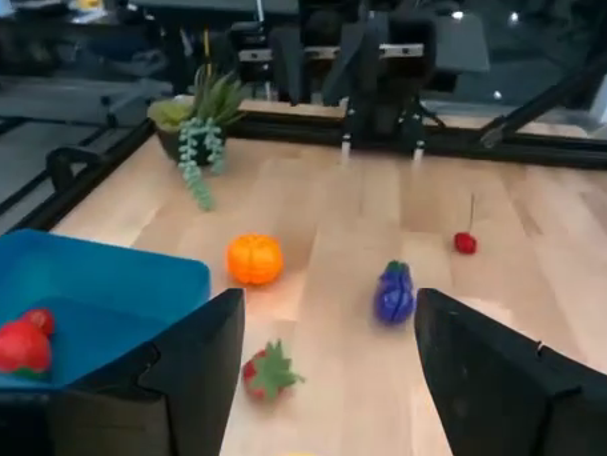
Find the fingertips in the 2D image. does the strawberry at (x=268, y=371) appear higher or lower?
lower

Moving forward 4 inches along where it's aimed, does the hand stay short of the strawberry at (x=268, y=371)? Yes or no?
yes

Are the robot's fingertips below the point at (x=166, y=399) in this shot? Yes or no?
no

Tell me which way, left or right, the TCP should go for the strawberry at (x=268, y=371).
left

